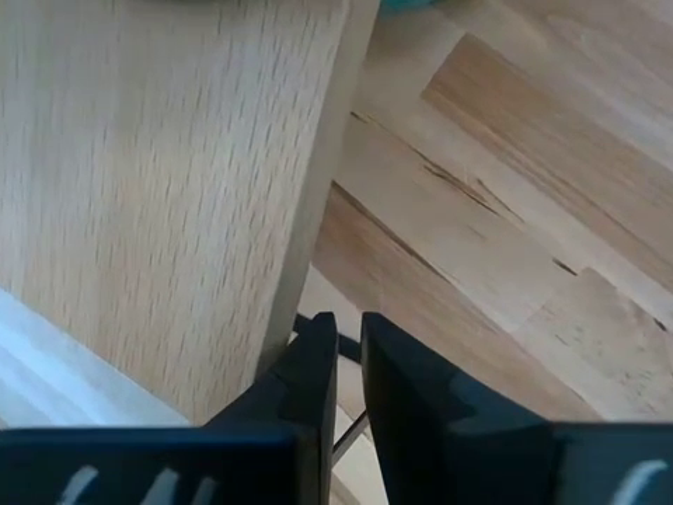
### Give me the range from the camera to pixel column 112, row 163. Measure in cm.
9.3 cm

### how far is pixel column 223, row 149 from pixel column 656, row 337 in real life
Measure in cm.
18.6 cm

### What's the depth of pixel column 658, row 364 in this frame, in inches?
7.3 in

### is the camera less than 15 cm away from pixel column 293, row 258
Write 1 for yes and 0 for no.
1

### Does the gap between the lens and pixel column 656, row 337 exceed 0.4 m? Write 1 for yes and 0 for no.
0

